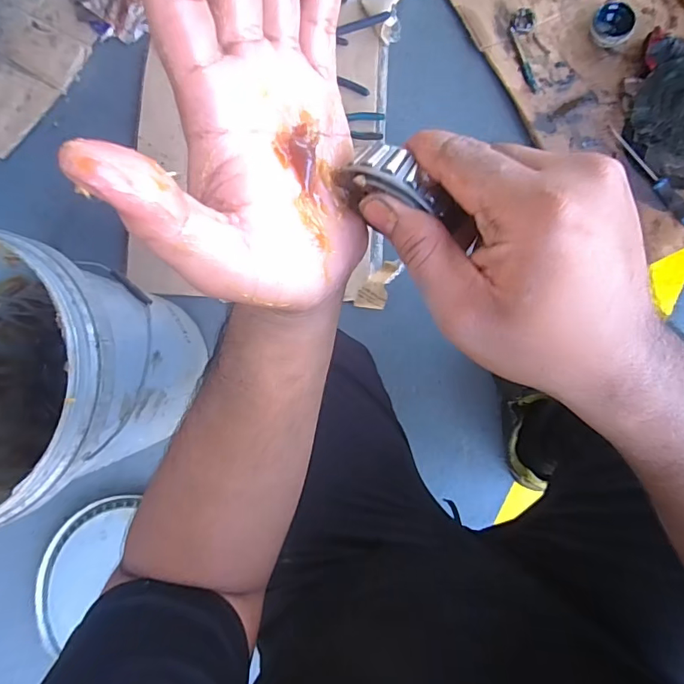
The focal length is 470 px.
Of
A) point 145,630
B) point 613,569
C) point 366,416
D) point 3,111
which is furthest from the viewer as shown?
point 3,111

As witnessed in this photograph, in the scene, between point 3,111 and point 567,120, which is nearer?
point 567,120

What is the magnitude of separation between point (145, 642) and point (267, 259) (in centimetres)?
20.5

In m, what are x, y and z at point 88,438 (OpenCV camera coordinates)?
(-0.260, 0.097, 0.502)

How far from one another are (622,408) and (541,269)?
0.074m

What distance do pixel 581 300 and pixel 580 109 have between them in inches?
31.86

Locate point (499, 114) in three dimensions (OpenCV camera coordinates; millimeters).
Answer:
(277, -403, 785)

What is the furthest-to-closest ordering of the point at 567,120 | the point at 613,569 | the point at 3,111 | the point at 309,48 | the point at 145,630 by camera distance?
the point at 3,111 > the point at 567,120 > the point at 613,569 > the point at 145,630 > the point at 309,48

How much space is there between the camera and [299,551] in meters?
0.491

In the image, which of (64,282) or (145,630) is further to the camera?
(64,282)

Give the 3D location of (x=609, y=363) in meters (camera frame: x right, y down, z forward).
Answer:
(0.101, 0.008, 0.175)

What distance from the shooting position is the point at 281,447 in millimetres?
259

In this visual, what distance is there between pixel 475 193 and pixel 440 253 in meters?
0.028

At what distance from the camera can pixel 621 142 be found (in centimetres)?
75.8

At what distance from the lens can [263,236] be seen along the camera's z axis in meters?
0.167

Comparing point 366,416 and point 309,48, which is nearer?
point 309,48

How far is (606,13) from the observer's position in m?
0.768

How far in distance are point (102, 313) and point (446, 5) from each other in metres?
0.823

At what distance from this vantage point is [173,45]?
150 mm

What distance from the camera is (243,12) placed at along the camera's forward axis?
0.166 meters

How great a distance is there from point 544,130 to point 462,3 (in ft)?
0.978

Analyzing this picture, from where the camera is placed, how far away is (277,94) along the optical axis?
0.176m

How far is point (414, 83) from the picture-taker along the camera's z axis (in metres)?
0.828
